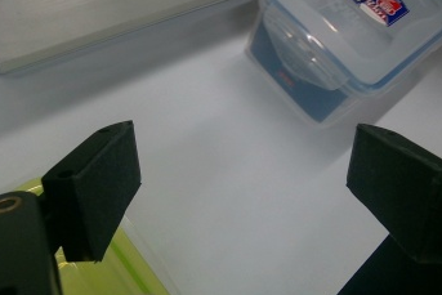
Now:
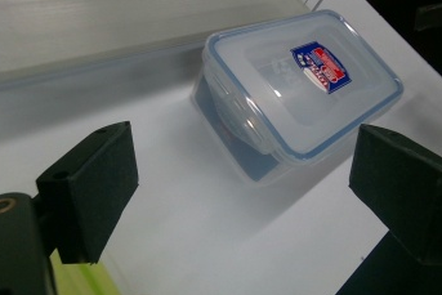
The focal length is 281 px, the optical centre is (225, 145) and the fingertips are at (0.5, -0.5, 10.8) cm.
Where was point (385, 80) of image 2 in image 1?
out of view
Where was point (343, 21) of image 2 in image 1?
out of view
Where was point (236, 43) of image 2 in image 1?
out of view
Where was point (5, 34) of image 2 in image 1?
[14, 20]
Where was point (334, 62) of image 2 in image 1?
out of view
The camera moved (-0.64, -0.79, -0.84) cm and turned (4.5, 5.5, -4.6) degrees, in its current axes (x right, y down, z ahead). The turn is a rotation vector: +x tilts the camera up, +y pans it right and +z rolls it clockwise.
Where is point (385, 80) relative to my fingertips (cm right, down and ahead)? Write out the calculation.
In image 1: out of view, so can't triangulate
Depth ≈ 27.8 cm
Right of the camera ≈ 16.0 cm
Down from the camera ≈ -6.5 cm
Offset = (right, down, depth) - fingertips = (16.0, -6.5, 27.8) - (0.5, -0.5, 10.8) = (15.5, -6.0, 17.0) cm
Would the fingertips close on that exact spot? no
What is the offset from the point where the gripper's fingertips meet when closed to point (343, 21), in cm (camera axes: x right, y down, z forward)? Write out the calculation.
In image 1: out of view, so can't triangulate
Depth ≈ 30.6 cm
Right of the camera ≈ 13.0 cm
Down from the camera ≈ -13.7 cm
Offset = (right, down, depth) - fingertips = (13.0, -13.7, 30.6) - (0.5, -0.5, 10.8) = (12.5, -13.2, 19.8) cm
Would the fingertips close on that exact spot? no
